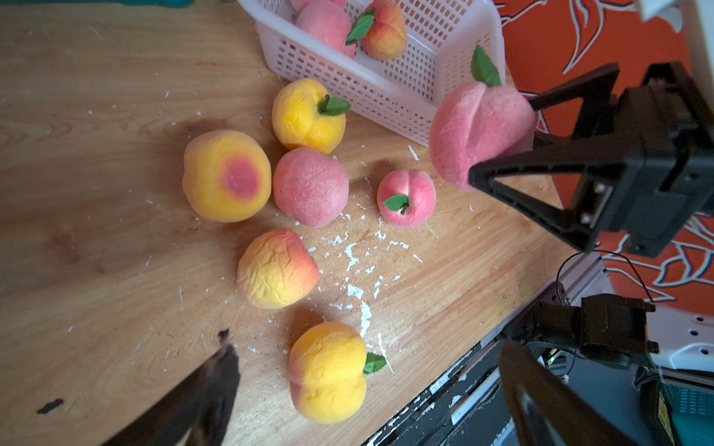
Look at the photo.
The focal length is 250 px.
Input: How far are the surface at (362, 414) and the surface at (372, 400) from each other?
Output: 1.7 centimeters
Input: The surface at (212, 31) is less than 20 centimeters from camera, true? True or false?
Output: False
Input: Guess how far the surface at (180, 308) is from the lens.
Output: 23.2 centimeters
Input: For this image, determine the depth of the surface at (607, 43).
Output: 50.8 centimeters
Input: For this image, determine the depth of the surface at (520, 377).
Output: 7.5 centimeters
